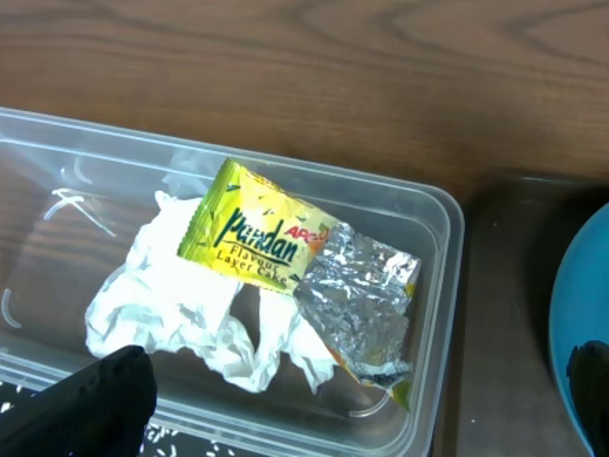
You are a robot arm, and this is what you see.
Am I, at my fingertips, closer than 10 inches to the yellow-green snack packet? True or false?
true
